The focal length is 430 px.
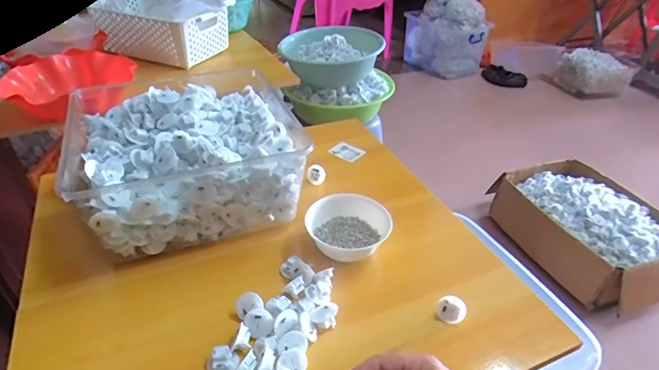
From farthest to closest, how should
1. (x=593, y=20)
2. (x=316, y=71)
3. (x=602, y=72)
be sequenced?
(x=593, y=20) → (x=602, y=72) → (x=316, y=71)

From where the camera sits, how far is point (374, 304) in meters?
0.539

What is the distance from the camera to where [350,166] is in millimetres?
776

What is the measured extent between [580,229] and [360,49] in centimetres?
75.1

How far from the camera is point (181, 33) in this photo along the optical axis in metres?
0.903

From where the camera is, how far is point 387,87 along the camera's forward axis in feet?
4.018

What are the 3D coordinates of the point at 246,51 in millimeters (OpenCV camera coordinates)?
(-208, -336, 1084)

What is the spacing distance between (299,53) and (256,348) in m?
0.911

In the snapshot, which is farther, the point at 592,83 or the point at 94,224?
the point at 592,83

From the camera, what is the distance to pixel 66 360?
450 millimetres

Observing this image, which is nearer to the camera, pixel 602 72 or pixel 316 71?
pixel 316 71

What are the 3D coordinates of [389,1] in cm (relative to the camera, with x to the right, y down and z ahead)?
(29.1, -89.5, 209.7)

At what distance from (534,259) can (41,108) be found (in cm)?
119.9

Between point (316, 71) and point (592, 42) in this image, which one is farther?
point (592, 42)

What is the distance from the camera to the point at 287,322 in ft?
1.599

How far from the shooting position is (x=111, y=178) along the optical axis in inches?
20.71

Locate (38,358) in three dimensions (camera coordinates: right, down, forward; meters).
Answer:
(-0.302, 0.180, 0.445)

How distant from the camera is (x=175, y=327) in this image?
50.0 centimetres

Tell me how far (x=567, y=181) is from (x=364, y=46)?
0.712 metres

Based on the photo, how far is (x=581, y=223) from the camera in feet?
3.659

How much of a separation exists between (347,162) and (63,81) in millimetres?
569

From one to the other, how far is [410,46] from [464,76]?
1.002 feet

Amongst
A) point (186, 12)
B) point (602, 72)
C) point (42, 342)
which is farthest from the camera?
point (602, 72)
